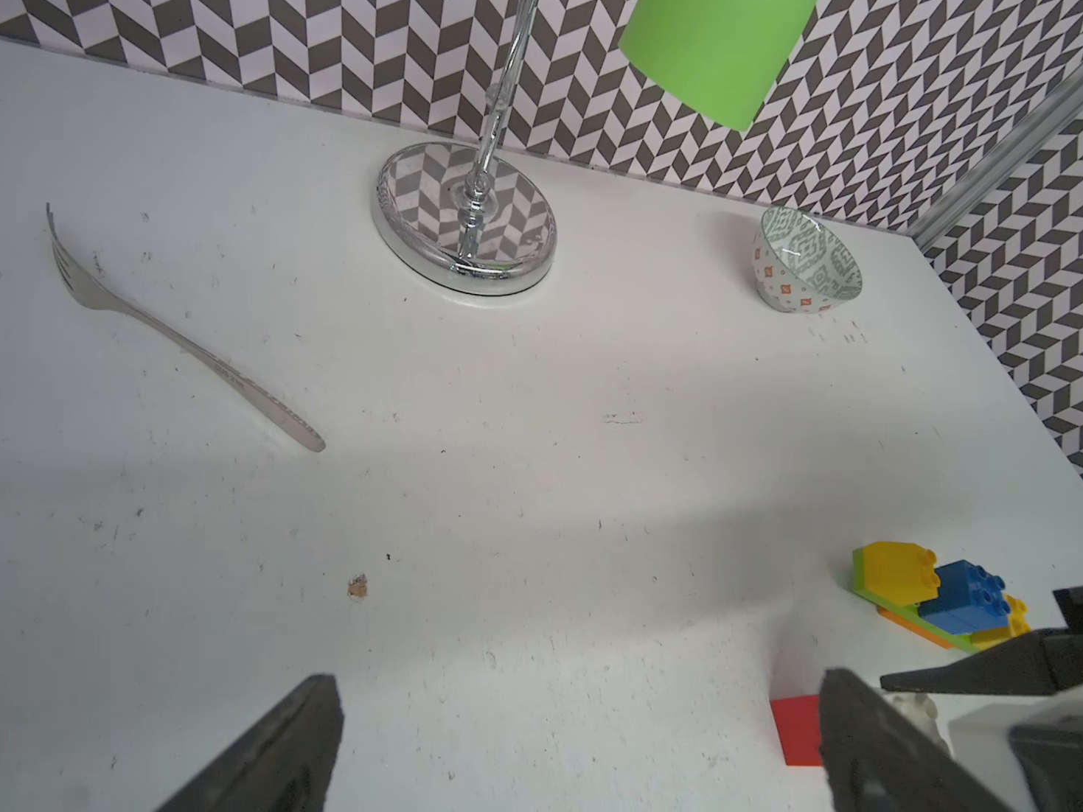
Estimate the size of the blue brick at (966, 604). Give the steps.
Real size: about 4.5 cm
Opposite edges: (953, 633), (984, 570)
Size in the image = sqrt((984 - 953)^2 + (633 - 570)^2) = 70 px
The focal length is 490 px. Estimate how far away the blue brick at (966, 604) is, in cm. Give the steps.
Distance = focal length * real size / size in the image = 490 * 4.5 / 70 = 31.5 cm
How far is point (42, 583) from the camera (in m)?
0.202
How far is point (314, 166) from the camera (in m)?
0.376
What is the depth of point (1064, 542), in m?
0.485
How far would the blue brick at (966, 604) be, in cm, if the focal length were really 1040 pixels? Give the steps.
Distance = focal length * real size / size in the image = 1040 * 4.5 / 70 = 66.9 cm
